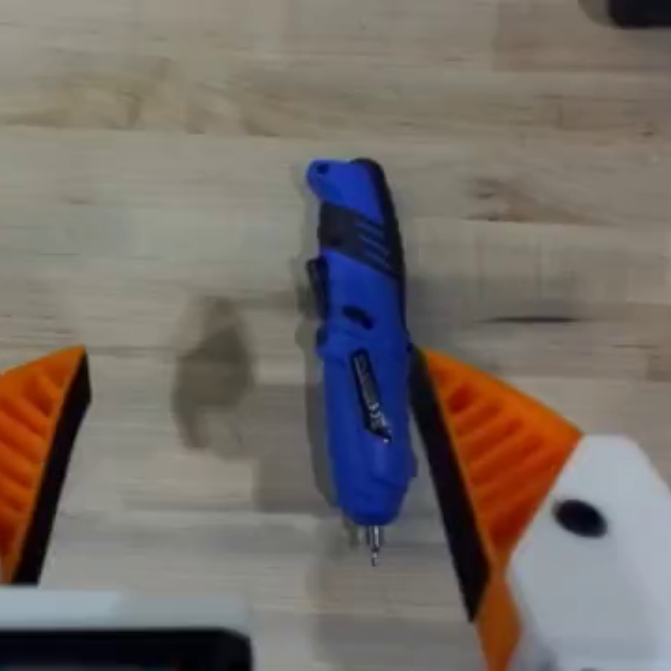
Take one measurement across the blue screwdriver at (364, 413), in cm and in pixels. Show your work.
Actual span ≈ 23.5 cm
Edge pixels: (348, 161), (375, 563)
Span in pixels = sqrt((375 - 348)^2 + (563 - 161)^2) = 403 px
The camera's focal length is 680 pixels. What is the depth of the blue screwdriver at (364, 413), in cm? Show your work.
Distance = focal length * actual span / span in pixels = 680 * 23.5 / 403 = 39.7 cm
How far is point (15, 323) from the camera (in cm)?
41.8
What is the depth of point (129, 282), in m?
0.418
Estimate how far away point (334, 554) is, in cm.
41.4
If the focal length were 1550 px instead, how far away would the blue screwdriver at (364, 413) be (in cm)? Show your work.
Distance = focal length * actual span / span in pixels = 1550 * 23.5 / 403 = 90.4 cm
